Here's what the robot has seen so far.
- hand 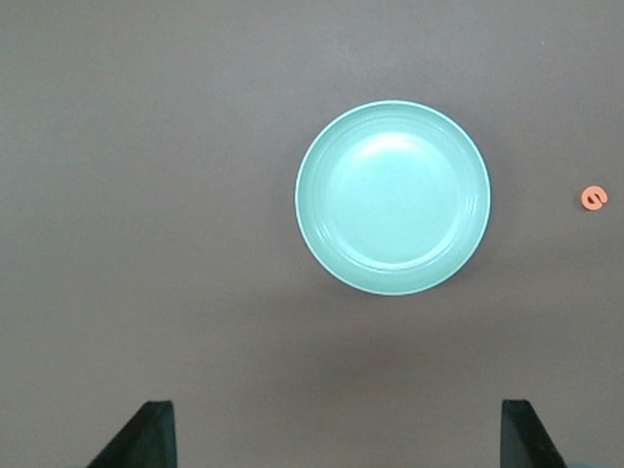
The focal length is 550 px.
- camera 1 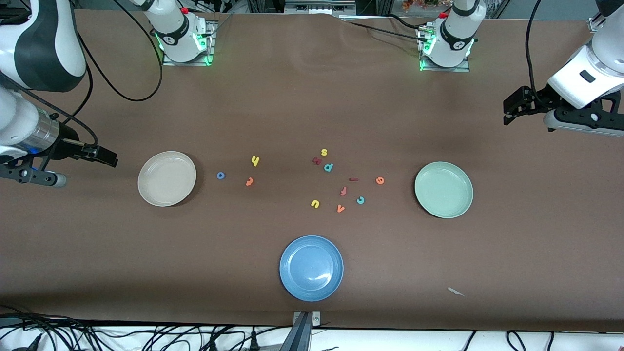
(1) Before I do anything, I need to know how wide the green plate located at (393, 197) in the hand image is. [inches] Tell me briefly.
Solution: Probably around 7.8 in.
